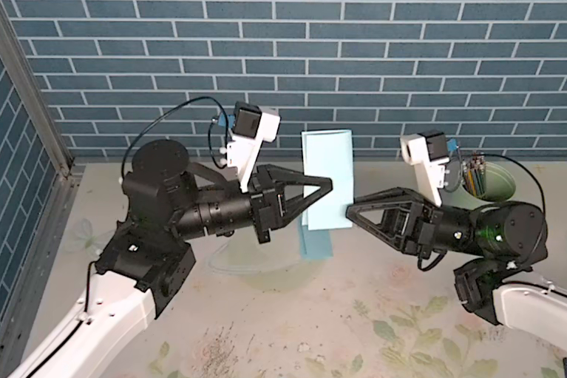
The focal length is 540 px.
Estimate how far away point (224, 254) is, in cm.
107.2
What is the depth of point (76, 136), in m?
1.226
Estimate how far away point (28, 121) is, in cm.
113.1
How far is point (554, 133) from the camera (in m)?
1.224
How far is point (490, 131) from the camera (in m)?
1.207
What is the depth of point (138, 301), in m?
0.524
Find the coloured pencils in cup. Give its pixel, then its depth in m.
(472, 169), 0.981 m
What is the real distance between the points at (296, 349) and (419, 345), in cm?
21.6
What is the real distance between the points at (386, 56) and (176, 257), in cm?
67.1
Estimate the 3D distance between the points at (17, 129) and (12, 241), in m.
0.223
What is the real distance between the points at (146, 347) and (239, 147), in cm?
51.2
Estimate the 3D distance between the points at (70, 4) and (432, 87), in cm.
70.6
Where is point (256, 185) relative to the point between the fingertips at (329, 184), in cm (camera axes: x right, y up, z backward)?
-8.1, -0.3, 5.8
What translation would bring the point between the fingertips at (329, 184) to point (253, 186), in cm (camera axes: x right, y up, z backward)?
-8.5, -0.5, 6.3
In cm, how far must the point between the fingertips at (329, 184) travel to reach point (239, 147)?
12.0
